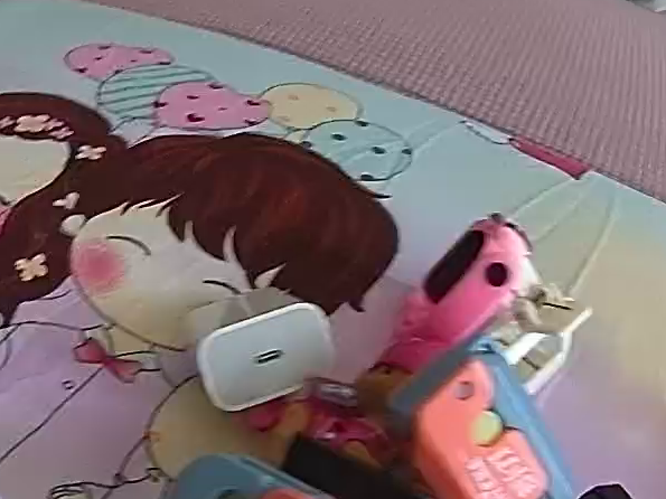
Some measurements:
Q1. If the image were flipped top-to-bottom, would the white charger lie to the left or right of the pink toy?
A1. Left

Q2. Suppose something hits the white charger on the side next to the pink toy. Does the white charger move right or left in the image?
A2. Left

